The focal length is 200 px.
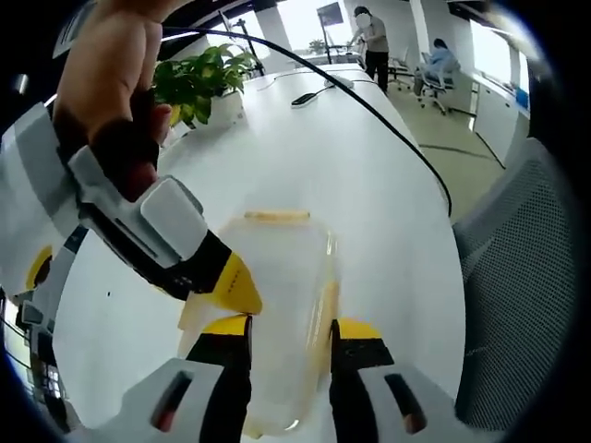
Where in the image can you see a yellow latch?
(276, 216)

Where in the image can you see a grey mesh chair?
(516,277)

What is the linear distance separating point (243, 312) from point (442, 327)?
193 mm

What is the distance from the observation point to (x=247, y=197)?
12.40 inches

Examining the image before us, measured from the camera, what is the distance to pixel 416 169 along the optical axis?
268 mm

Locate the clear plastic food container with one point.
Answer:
(276,268)

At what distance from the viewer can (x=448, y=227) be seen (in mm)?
197

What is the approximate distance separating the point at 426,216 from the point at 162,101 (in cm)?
68.6

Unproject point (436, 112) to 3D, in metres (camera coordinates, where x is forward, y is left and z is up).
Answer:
(1.970, -2.197, 1.779)

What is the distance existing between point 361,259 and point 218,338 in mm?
173

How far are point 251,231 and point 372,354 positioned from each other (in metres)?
0.229

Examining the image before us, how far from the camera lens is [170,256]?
0.230 feet

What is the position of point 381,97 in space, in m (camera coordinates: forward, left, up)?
(0.493, -0.297, 0.437)

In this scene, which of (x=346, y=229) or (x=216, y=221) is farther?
(x=216, y=221)

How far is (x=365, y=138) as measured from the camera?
34.5cm

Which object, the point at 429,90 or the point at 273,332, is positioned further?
the point at 429,90

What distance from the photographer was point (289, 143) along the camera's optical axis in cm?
39.2

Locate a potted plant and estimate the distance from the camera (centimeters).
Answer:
(199, 78), 37.9 centimeters

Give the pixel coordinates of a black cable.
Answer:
(388,120)

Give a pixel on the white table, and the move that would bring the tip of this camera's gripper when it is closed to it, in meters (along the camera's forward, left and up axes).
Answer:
(305, 158), offset (0.219, -0.026, 0.180)

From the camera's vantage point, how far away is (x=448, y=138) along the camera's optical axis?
5.114 feet

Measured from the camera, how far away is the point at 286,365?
157mm

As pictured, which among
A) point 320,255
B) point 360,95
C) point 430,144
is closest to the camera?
point 320,255
